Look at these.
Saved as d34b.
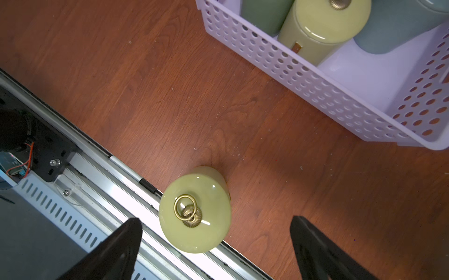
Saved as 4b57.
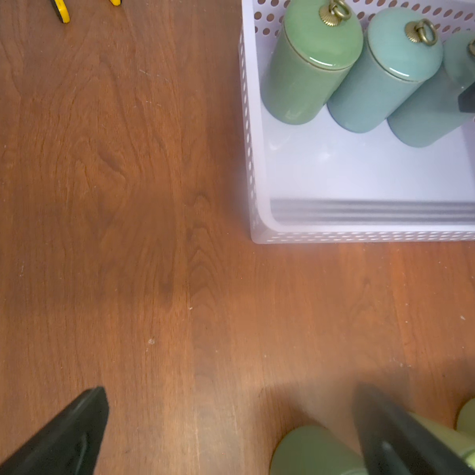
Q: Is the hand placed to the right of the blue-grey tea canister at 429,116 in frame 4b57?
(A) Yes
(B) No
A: B
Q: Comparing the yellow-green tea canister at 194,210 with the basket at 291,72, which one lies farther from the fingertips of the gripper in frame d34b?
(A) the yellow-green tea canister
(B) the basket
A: B
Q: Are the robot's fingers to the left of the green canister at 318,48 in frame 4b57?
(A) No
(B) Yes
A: B
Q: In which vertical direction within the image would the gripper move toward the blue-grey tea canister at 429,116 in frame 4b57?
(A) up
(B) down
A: A
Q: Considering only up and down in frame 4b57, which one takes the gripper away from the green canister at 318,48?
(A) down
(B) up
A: A
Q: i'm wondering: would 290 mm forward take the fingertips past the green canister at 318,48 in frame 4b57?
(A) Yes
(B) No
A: A
